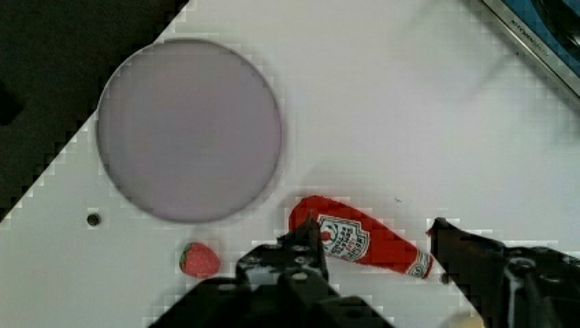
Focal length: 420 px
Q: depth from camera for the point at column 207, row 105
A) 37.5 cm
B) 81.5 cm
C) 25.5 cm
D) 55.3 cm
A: D) 55.3 cm
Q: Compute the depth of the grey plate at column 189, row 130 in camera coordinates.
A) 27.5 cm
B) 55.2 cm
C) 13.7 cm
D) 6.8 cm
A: B) 55.2 cm
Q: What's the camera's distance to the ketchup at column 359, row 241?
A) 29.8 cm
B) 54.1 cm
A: B) 54.1 cm
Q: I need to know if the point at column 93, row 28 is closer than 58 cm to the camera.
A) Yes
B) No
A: B) No
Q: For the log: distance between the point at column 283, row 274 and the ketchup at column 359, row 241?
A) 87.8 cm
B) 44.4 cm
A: B) 44.4 cm
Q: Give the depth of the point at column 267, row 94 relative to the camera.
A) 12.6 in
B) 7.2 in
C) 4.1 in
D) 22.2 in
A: D) 22.2 in
